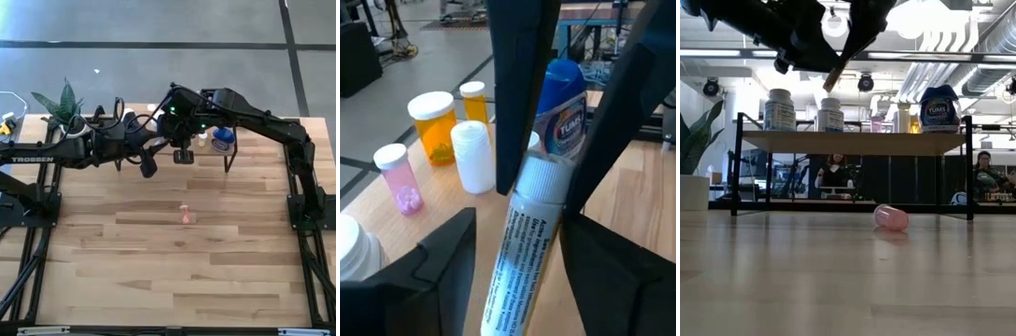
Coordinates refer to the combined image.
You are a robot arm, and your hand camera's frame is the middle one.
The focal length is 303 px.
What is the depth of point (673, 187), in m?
0.459
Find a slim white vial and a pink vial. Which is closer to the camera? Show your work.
Slim white vial: at (521, 244), depth: about 10.1 cm
Pink vial: at (398, 177), depth: about 24.9 cm
Comparison: 10.1 < 24.9
Closer: slim white vial
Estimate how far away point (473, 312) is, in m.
0.196
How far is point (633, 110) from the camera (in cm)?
8.2
